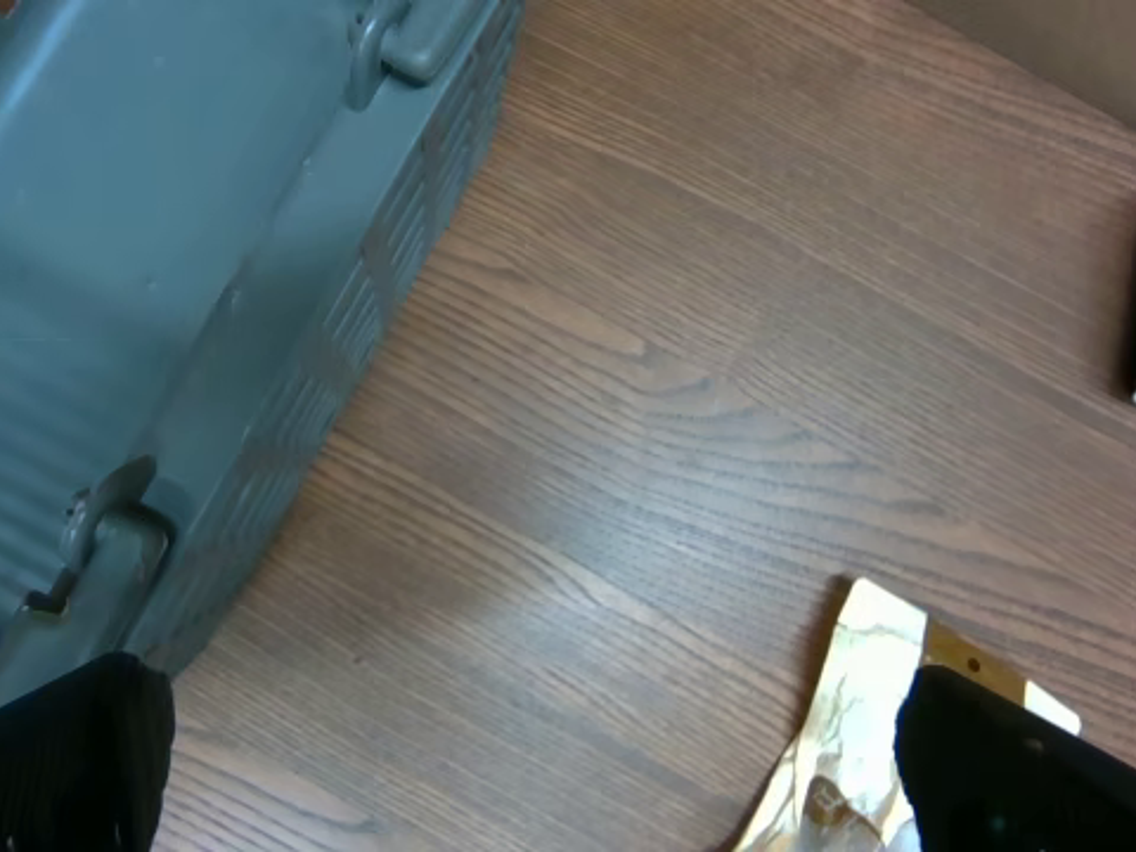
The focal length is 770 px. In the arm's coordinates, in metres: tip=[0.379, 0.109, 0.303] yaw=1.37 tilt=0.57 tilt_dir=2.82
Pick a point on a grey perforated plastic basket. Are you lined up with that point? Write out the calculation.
Grey perforated plastic basket: at (112, 192)
Spot straight below the gripper: (478, 555)
Gap right in the picture ≈ -0.192 m
Gap up in the picture ≈ 0.183 m
Picture right, in the arm's axes = (cos(yaw), sin(yaw)) = (cos(1.37), sin(1.37)) = (0.199, 0.980)
Picture up, in the arm's axes = (-sin(yaw), cos(yaw)) = (-0.980, 0.199)
Move = gap right * picture right + gap up * picture up = -0.192 * (0.199, 0.980) + 0.183 * (-0.980, 0.199) = (-0.218, -0.152) m
Target = tip + move = (0.379, 0.109) + (-0.218, -0.152) = (0.161, -0.043) m
Distance to move = sqrt((-0.218)^2 + (-0.152)^2) = 0.266 m
Lined up (within 0.02 m)? 0.266 >= 0.02, so no
